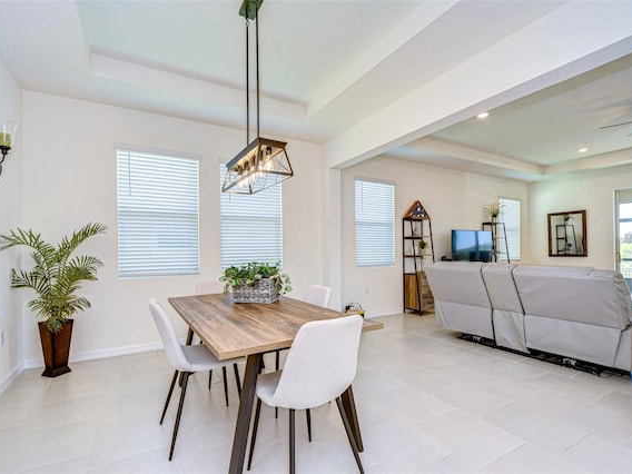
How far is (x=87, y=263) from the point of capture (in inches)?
136

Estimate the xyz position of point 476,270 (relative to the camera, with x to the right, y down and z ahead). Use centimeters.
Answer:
(178, 38, 369)

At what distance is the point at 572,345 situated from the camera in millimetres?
3149

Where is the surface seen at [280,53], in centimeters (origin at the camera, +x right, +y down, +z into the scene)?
(-32, -165, 296)

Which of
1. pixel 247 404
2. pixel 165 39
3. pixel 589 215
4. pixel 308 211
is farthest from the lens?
pixel 589 215

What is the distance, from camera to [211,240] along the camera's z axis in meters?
4.21

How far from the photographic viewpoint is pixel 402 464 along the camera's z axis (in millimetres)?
1835

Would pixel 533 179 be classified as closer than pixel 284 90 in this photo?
No

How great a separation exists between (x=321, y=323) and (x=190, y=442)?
1.33m

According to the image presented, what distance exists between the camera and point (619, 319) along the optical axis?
282cm

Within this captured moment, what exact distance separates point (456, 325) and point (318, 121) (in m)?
3.09

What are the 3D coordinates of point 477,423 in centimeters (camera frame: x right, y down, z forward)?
(110, 127, 226)

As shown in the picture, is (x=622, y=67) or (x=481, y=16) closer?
(x=481, y=16)

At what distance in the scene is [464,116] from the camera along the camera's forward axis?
2980 mm

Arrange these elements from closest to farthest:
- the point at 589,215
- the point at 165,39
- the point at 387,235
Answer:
the point at 165,39 → the point at 387,235 → the point at 589,215

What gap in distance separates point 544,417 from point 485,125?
3.80 m

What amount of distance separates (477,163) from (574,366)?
12.9 feet

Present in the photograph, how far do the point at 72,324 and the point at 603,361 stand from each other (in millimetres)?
5011

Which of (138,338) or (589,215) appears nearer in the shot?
(138,338)

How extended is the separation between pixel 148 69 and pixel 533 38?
3290 millimetres

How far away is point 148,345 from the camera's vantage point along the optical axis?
3.79m

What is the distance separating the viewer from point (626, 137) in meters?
5.33

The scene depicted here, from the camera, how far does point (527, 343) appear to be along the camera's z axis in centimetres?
349
